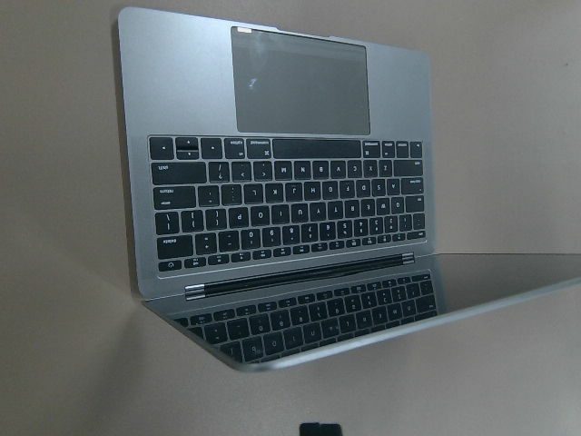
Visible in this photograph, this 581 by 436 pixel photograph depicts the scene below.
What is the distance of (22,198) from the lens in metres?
0.280

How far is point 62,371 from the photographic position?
0.294 meters

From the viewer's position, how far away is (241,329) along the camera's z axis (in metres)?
0.182

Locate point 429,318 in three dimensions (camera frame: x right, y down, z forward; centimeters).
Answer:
(5.4, 3.8, 16.4)

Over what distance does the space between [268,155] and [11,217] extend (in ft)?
0.623

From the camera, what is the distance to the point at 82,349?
29.9 centimetres

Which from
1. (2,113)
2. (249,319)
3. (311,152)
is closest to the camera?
(249,319)

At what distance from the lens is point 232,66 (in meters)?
0.340

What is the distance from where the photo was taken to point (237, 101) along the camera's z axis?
0.342m

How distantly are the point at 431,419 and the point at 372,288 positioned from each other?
29.9 centimetres

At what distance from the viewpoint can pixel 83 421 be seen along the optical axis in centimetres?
30.1

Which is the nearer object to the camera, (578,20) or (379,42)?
(379,42)

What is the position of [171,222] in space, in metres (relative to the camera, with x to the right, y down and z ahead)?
(-0.091, 0.002, 0.319)

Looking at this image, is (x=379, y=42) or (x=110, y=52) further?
(x=379, y=42)

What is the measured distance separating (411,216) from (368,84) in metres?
0.139

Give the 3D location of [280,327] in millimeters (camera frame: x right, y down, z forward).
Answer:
(-4, 45, 178)

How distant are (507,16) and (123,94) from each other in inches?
18.50

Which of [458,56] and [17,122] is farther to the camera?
[458,56]

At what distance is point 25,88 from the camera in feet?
0.918

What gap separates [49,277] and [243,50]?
0.225m

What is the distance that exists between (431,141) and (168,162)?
0.277 meters

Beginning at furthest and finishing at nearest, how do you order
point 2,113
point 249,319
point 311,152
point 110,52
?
1. point 311,152
2. point 110,52
3. point 2,113
4. point 249,319

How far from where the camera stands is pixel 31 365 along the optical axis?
0.933 ft
